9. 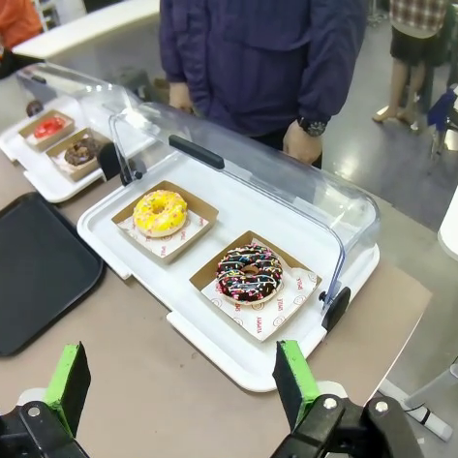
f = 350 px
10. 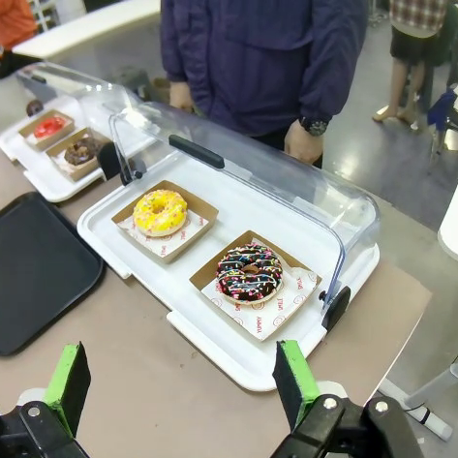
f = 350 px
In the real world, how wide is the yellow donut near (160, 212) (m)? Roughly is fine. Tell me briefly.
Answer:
0.10 metres wide.
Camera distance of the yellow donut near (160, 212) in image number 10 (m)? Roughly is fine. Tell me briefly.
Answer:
I'd say 0.59 metres.
